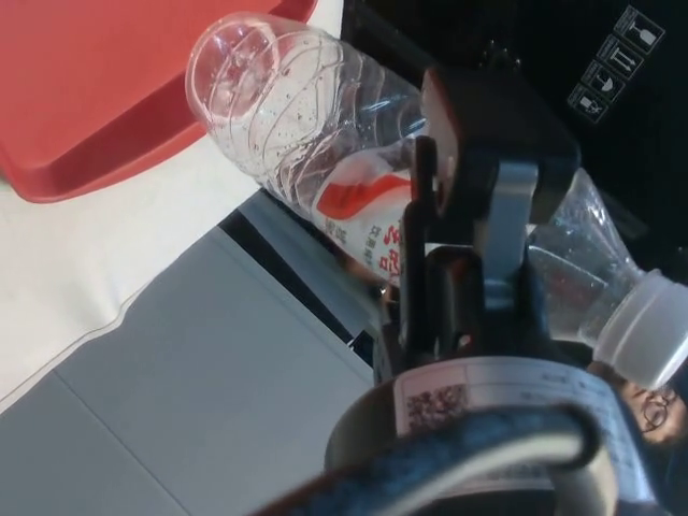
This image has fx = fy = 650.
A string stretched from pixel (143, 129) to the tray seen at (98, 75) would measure 51 mm.
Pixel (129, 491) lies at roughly 1066 mm from the camera.
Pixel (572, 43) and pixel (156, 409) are 1300 mm apart.
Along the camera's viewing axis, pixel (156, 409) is 1125 mm out.
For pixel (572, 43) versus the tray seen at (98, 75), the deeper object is pixel (572, 43).
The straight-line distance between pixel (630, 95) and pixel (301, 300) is 1000 mm.
